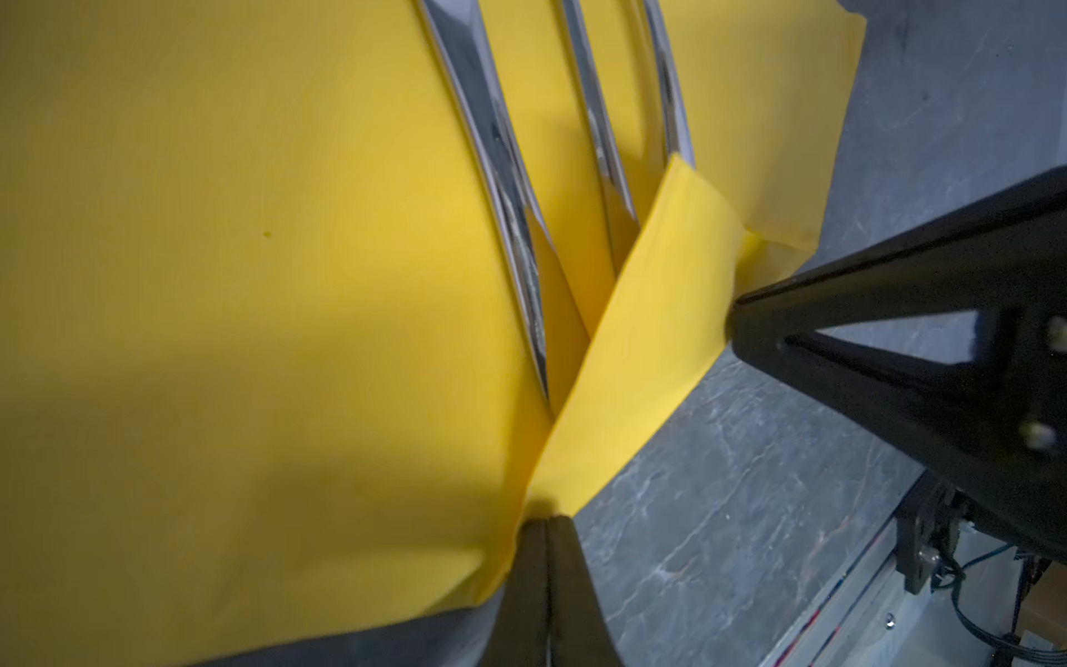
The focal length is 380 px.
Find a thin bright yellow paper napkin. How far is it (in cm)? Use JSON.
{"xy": [260, 289], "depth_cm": 6.4}
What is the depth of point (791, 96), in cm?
13.0
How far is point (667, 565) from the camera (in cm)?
12.9
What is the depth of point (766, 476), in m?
0.155
